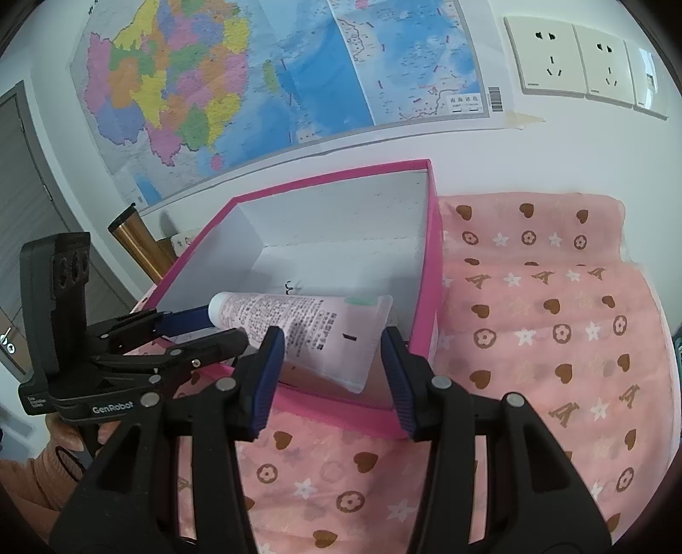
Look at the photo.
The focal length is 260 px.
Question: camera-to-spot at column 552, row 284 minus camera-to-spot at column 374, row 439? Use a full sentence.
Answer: Along the depth axis, the spot at column 552, row 284 lies beyond the spot at column 374, row 439 by 1.0 in.

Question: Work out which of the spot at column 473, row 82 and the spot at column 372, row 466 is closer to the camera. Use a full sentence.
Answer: Looking at the spot at column 473, row 82 and the spot at column 372, row 466, what sits nearer the lens is the spot at column 372, row 466.

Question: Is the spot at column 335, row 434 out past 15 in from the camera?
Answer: No.

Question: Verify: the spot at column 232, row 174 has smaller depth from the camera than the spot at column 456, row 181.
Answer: No.

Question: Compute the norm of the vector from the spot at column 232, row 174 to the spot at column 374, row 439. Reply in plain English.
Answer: Straight-line distance, the spot at column 232, row 174 to the spot at column 374, row 439: 16.5 in.

